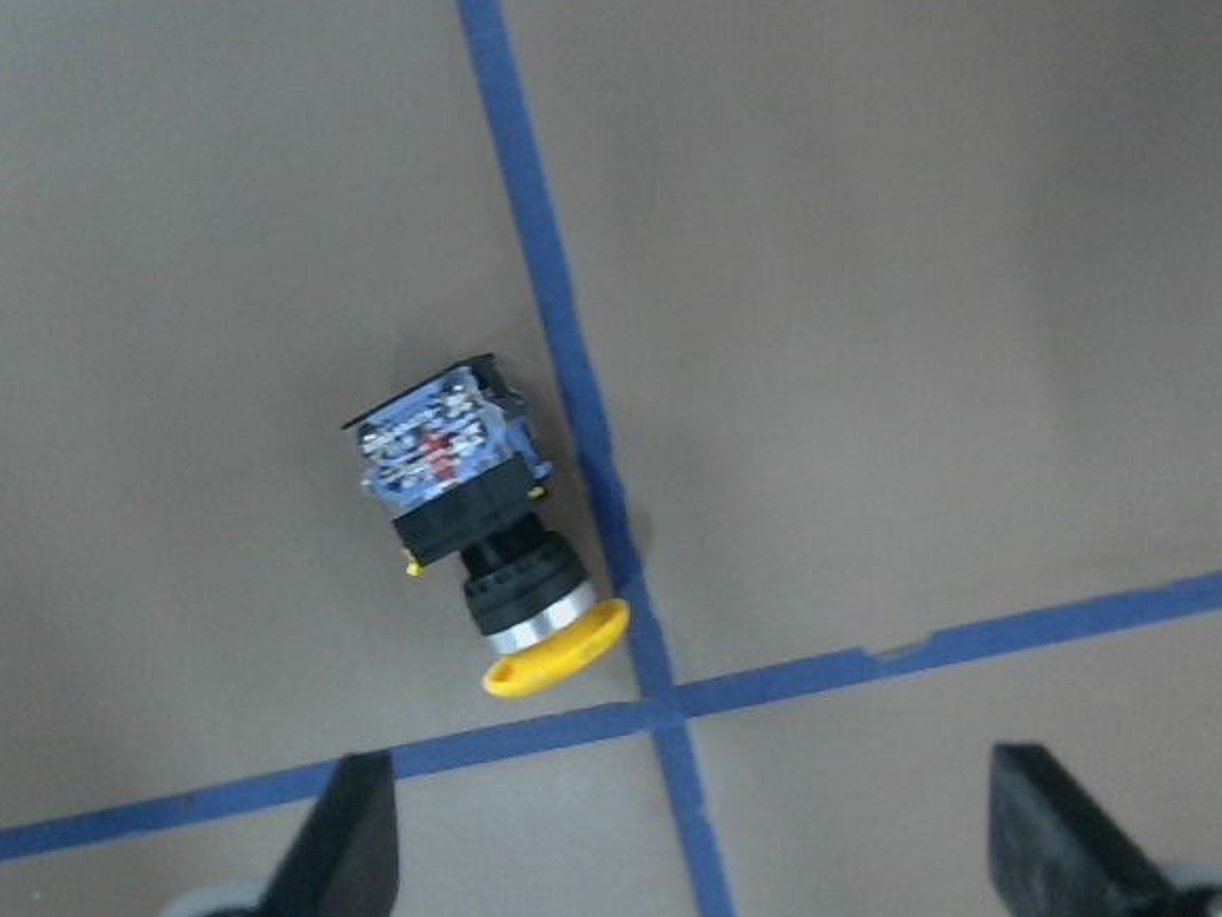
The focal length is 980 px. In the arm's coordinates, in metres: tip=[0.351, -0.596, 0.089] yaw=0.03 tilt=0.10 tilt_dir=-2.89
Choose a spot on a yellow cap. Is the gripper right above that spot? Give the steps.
Yellow cap: at (559, 656)
Spot straight below the gripper: (696, 598)
Error right in the picture ≈ -0.031 m
Error up in the picture ≈ -0.003 m
Picture right, in the arm's axes = (cos(yaw), sin(yaw)) = (cos(0.03), sin(0.03)) = (1.000, 0.030)
Picture up, in the arm's axes = (-sin(yaw), cos(yaw)) = (-0.030, 1.000)
Move = error right * picture right + error up * picture up = -0.031 * (1.000, 0.030) + (-0.003) * (-0.030, 1.000) = (-0.031, -0.004) m
Goal = tip + move = (0.351, -0.596) + (-0.031, -0.004) = (0.320, -0.600) m
Length of the move = sqrt((-0.031)^2 + (-0.004)^2) = 0.031 m
Lined up (within 0.02 m)? 0.031 >= 0.02, so no
